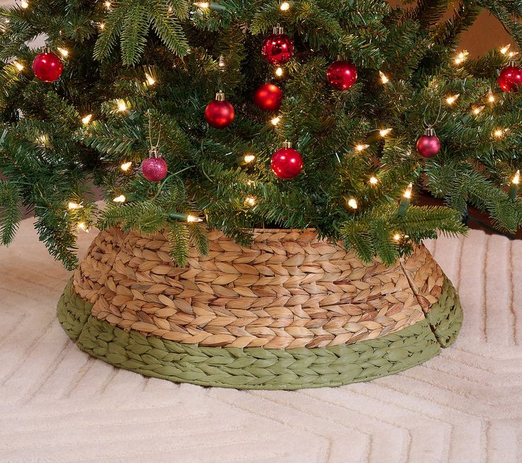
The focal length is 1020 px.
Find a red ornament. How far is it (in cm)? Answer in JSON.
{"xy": [277, 47], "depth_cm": 167.8}
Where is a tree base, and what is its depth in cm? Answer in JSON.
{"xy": [262, 358], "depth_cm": 176.7}
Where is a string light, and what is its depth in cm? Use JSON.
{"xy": [405, 200], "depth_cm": 160.2}
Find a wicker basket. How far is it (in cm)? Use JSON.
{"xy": [257, 310], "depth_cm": 176.7}
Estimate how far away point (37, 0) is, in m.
1.796
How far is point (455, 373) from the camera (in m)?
1.853
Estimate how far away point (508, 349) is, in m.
1.936
